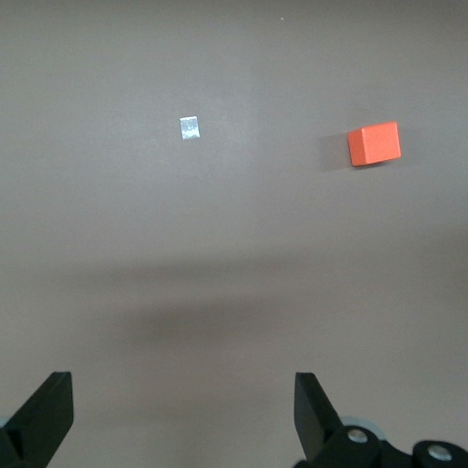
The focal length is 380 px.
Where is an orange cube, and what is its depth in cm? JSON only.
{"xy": [373, 143], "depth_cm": 50.7}
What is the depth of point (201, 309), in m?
0.574
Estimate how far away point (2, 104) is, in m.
0.522
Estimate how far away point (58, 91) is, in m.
0.524
